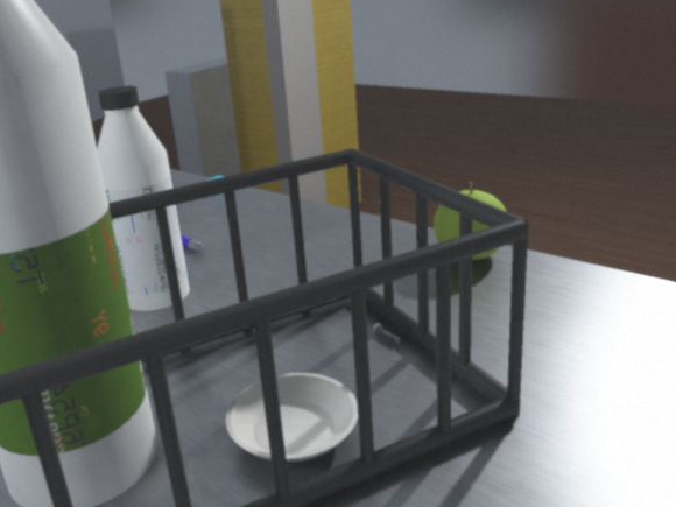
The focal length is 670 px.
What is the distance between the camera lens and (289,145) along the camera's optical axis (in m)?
2.359

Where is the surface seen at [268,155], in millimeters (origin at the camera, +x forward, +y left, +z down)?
(2935, 307, -435)

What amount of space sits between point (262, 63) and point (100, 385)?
8.415 ft

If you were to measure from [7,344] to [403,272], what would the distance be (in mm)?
194

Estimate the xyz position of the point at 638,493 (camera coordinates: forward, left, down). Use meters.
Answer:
(0.356, -0.152, 0.121)

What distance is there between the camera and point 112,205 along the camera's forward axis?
430 millimetres

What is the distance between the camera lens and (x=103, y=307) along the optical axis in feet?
1.096

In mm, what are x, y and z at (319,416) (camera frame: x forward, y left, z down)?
(416, 11, 100)

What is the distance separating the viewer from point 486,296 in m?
0.548

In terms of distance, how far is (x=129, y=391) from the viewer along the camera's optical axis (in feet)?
1.190

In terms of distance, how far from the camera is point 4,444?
345 millimetres

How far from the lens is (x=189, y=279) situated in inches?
23.97

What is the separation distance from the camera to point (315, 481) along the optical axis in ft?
1.160

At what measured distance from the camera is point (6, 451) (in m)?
0.347
